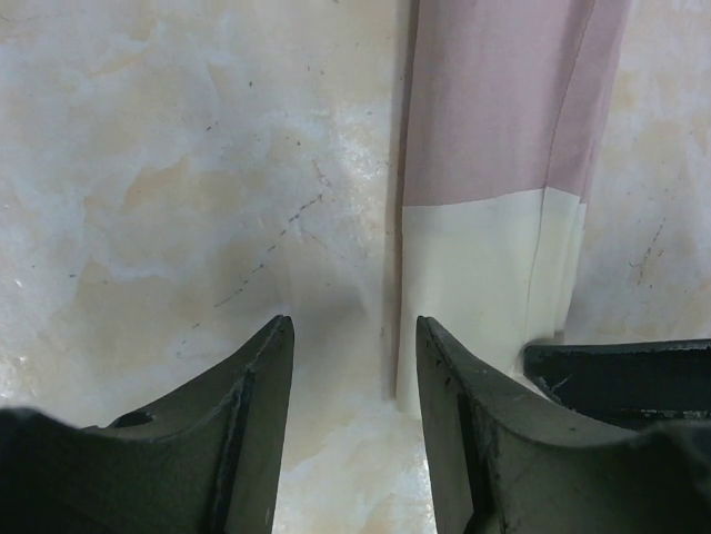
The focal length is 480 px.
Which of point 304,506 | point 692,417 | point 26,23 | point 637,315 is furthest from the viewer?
point 637,315

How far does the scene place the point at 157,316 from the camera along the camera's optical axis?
145 millimetres

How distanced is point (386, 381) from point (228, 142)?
0.100 m

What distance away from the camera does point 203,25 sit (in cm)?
13.4

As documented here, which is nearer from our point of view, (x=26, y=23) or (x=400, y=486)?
(x=26, y=23)

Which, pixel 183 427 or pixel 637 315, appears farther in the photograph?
pixel 637 315

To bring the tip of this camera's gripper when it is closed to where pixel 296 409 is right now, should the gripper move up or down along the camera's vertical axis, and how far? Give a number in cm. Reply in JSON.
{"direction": "down", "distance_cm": 3.1}

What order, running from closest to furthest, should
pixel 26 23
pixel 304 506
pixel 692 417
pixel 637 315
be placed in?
pixel 26 23 < pixel 692 417 < pixel 304 506 < pixel 637 315

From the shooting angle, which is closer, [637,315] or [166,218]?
[166,218]

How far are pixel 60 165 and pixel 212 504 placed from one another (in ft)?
0.342

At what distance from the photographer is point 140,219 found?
0.453 ft

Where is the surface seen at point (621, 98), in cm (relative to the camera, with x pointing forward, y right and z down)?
(19.4, 10.8, -6.8)

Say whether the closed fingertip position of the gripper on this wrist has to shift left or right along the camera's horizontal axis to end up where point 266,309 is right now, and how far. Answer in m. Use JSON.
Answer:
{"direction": "left", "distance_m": 0.029}

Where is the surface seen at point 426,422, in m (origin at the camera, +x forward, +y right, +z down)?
(0.123, 0.018, 0.040)

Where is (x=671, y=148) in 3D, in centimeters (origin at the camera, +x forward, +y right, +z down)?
(21.0, 13.9, -5.2)

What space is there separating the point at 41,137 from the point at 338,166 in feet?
0.274

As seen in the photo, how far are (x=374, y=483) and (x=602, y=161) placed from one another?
15.9 cm

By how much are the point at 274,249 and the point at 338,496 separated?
0.098 meters

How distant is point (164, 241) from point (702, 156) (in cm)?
23.2

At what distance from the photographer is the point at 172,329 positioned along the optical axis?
0.484ft

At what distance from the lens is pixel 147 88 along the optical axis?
13.2cm

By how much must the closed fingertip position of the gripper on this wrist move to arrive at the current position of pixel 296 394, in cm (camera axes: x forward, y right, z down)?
(1.7, -2.0, 2.5)

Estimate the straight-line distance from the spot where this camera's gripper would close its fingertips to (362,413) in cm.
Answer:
4.5

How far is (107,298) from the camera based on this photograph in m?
0.139

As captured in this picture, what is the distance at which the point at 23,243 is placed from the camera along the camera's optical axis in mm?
129

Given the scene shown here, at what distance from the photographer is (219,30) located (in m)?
0.136

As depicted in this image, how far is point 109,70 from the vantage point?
0.421 feet
